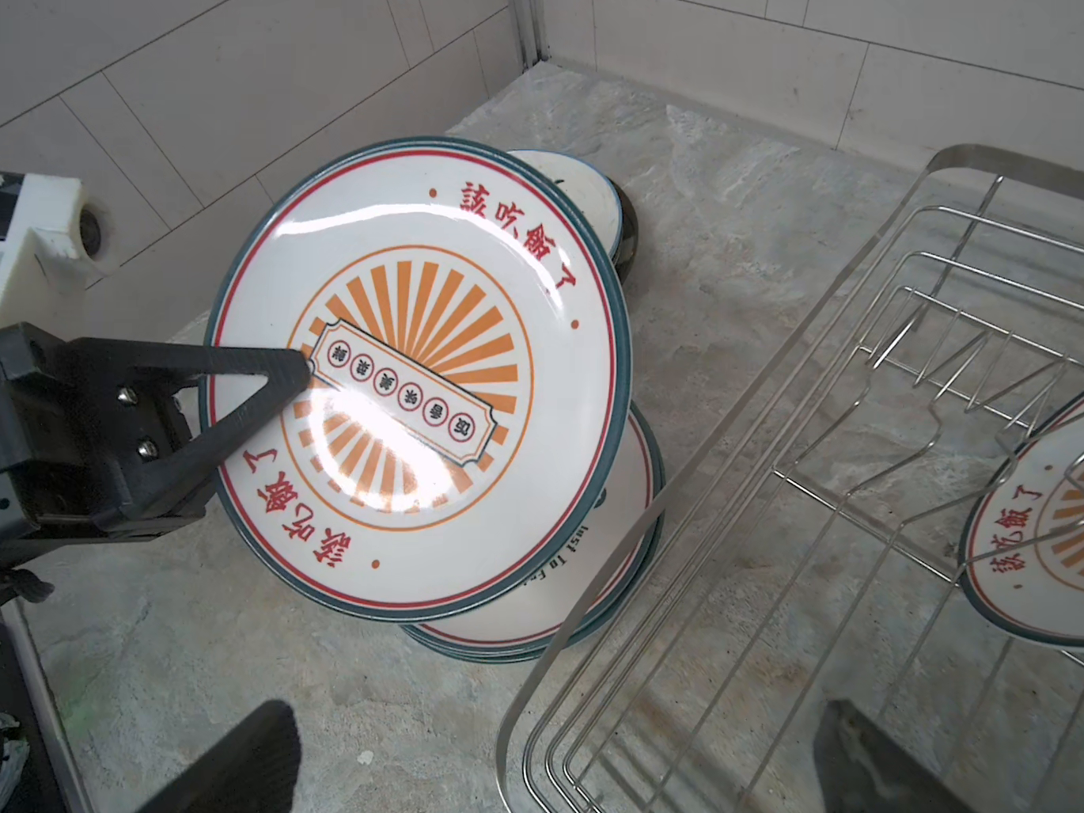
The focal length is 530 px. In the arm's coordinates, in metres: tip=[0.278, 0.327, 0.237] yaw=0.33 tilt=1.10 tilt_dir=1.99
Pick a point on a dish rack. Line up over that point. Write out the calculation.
Dish rack: pixel (799, 601)
Spot straight below the gripper: (608, 801)
Error right in the image ≈ 0.115 m
Error up in the image ≈ 0.086 m
Image right, in the arm's axes = (cos(yaw), sin(yaw)) = (cos(0.33), sin(0.33)) = (0.946, 0.324)
Image up, in the arm's axes = (-sin(yaw), cos(yaw)) = (-0.324, 0.946)
Move = error right × image right + error up × image up = 0.115 × (0.946, 0.324) + 0.086 × (-0.324, 0.946) = (0.081, 0.119) m
Target = tip + move = (0.278, 0.327) + (0.081, 0.119) = (0.359, 0.446) m
Distance to move = √(0.081² + 0.119²) = 0.144 m
Already lined up (within 0.02 m)? 0.144 ≥ 0.02, so no
